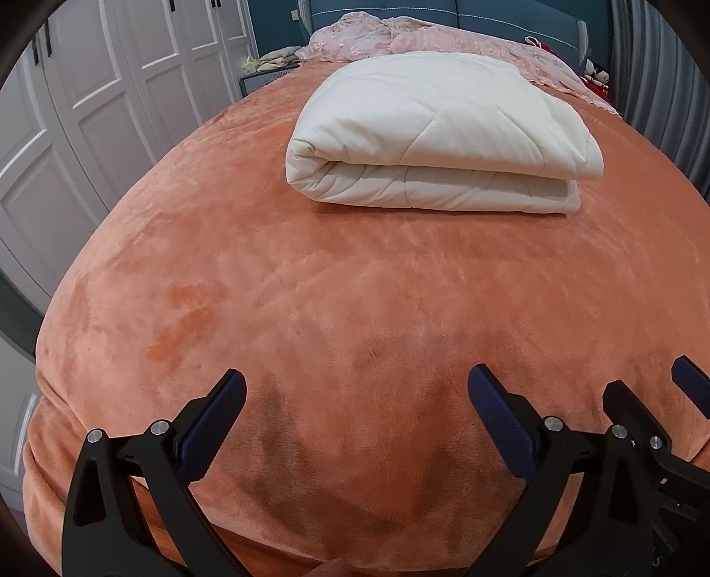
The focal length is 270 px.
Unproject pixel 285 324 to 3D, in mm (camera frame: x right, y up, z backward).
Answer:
(-41, -22, -154)

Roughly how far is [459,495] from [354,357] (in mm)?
88

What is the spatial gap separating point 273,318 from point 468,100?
19.4cm

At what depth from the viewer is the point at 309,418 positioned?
0.394 ft

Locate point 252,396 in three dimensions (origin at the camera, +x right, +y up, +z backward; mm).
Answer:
(-55, -57, -129)

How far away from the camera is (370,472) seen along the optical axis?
10.2cm

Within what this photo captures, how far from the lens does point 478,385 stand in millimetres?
100

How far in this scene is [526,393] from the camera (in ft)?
0.373

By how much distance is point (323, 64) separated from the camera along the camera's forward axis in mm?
916

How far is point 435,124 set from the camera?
0.146 metres

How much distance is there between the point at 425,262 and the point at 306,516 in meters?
0.161

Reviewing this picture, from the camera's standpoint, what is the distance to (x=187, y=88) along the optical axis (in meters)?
0.910

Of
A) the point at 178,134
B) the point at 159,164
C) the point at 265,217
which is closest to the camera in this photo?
the point at 265,217

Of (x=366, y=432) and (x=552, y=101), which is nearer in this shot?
(x=366, y=432)

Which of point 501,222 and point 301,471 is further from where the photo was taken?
point 501,222

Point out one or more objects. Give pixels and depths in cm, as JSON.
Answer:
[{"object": "orange plush bed cover", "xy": [310, 289], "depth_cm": 16.8}, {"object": "cream quilted comforter", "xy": [439, 132], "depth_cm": 14.8}]

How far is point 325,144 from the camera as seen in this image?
15.8 centimetres

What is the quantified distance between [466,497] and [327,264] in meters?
0.159
